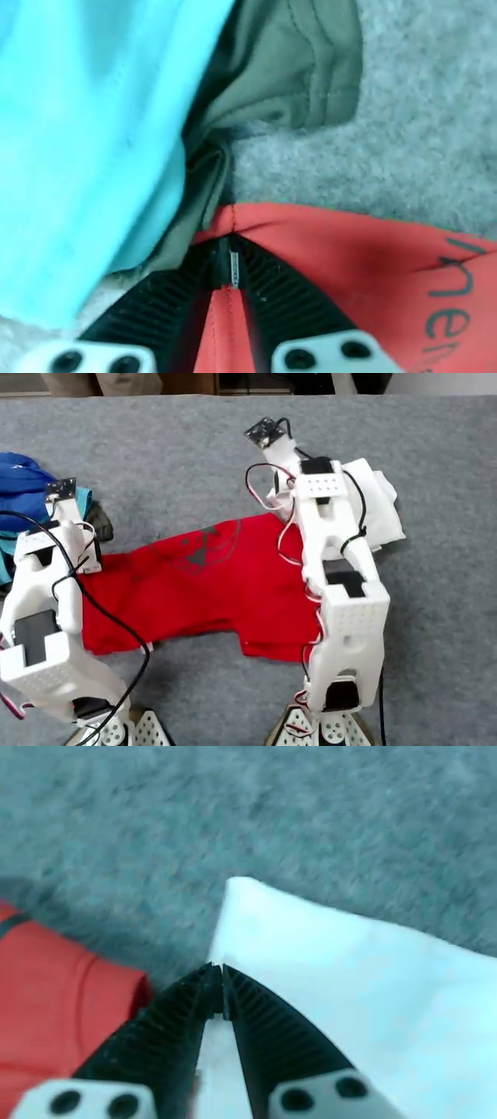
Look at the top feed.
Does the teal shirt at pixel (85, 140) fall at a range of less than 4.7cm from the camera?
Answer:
no
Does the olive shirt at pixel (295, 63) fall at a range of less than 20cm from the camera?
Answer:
yes
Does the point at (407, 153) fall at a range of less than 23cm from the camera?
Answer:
yes
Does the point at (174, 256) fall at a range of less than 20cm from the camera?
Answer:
yes
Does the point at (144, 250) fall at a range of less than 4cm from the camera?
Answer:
no
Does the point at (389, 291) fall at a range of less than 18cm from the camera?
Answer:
yes
